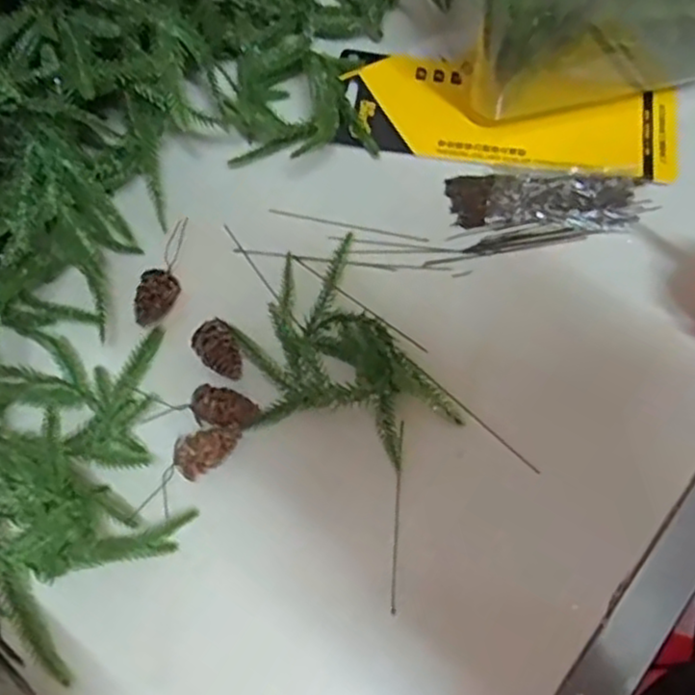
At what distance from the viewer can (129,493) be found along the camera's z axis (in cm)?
39.7

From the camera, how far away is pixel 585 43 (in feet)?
1.606

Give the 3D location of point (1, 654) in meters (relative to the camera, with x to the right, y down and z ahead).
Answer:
(-0.174, 0.154, 0.368)

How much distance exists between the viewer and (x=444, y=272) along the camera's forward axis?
0.443 m

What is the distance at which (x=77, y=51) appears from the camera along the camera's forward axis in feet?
1.338

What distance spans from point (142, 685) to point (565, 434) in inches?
10.13

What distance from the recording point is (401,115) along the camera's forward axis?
482mm

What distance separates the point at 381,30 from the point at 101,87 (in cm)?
19.7

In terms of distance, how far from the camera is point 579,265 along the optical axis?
1.453 ft

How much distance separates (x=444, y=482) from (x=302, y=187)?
0.203 metres

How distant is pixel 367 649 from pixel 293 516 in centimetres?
7.6

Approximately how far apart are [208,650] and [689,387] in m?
0.297

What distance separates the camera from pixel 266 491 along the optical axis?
39.7 centimetres

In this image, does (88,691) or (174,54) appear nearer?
(88,691)

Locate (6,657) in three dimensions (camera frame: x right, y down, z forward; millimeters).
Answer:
(-171, 155, 367)

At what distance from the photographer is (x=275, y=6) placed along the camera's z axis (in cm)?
45.9

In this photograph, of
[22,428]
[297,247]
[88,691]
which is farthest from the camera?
[297,247]

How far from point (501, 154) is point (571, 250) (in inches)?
3.08

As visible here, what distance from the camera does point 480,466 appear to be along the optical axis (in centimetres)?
39.9

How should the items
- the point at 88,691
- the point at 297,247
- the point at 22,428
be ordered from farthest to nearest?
1. the point at 297,247
2. the point at 22,428
3. the point at 88,691

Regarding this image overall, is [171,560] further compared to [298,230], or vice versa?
[298,230]

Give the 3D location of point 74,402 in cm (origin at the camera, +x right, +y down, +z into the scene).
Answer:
(-15.0, 3.1, 40.5)
